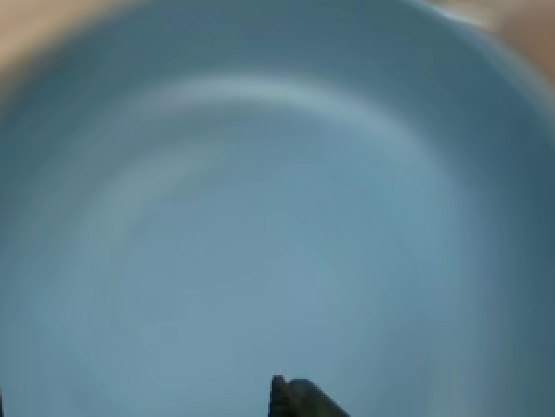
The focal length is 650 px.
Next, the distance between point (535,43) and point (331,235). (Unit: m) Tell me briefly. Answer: Roughly 0.121 m in a straight line.
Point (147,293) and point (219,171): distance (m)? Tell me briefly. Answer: About 0.049 m apart.
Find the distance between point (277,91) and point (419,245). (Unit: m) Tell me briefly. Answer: That's roughly 0.072 m.
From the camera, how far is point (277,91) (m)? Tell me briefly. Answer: 0.214 m or so.
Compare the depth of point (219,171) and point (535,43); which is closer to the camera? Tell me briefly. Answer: Point (219,171), by the look of it.
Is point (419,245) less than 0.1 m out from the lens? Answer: Nope
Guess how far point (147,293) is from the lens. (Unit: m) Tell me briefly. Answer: Looks like 0.221 m.
